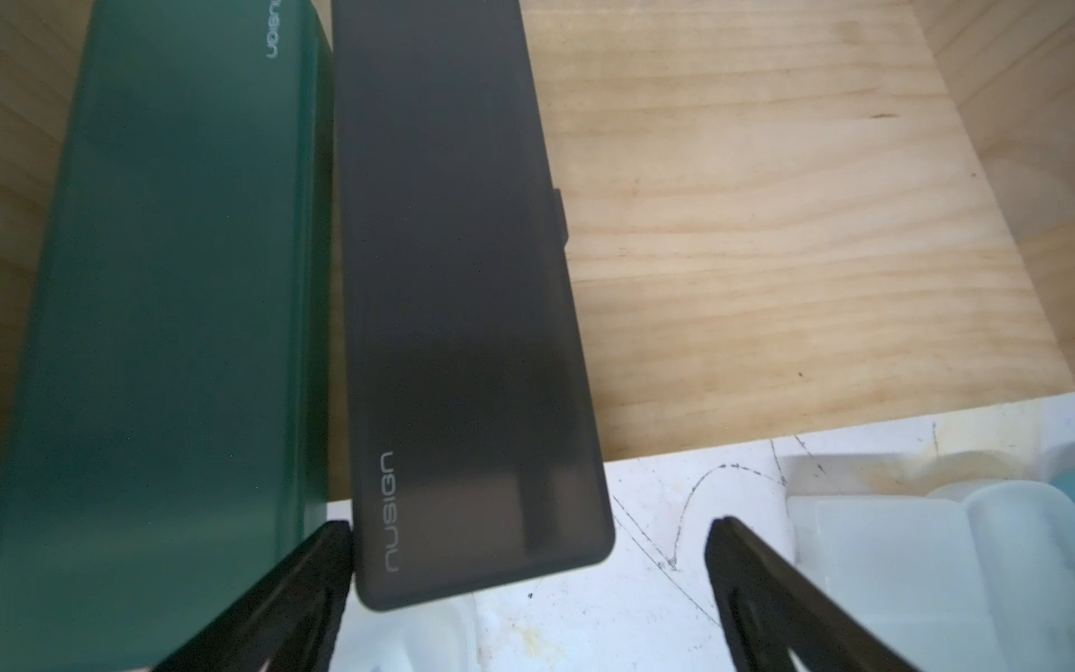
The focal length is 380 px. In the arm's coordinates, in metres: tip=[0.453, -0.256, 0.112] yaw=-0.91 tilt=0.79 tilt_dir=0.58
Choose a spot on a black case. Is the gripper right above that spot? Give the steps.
Black case: pixel (458, 303)
Spot straight below the gripper: (530, 537)
Offset right in the image ~ -0.021 m
Offset up in the image ~ 0.059 m
Image right, in the arm's axes = (cos(yaw), sin(yaw)) = (cos(-0.91), sin(-0.91)) = (0.614, -0.790)
Image up, in the arm's axes = (-sin(yaw), cos(yaw)) = (0.790, 0.614)
Move = offset right * image right + offset up * image up = -0.021 * (0.614, -0.790) + 0.059 * (0.790, 0.614) = (0.034, 0.053) m
New position = tip + move = (0.453, -0.256) + (0.034, 0.053) = (0.487, -0.203) m
Distance to move = sqrt(0.034**2 + 0.053**2) = 0.063 m
Lined up (within 0.02 m)? 0.063 >= 0.02, so no
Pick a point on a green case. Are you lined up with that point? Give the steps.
Green case: pixel (174, 291)
Spot straight below the gripper: (530, 537)
Offset right in the image ~ -0.100 m
Offset up in the image ~ 0.060 m
Image right, in the arm's axes = (cos(yaw), sin(yaw)) = (cos(-0.91), sin(-0.91)) = (0.614, -0.790)
Image up, in the arm's axes = (-sin(yaw), cos(yaw)) = (0.790, 0.614)
Move = offset right * image right + offset up * image up = -0.100 * (0.614, -0.790) + 0.060 * (0.790, 0.614) = (-0.014, 0.116) m
New position = tip + move = (0.453, -0.256) + (-0.014, 0.116) = (0.439, -0.140) m
Distance to move = sqrt((-0.014)**2 + 0.116**2) = 0.117 m
Lined up (within 0.02 m)? 0.117 >= 0.02, so no
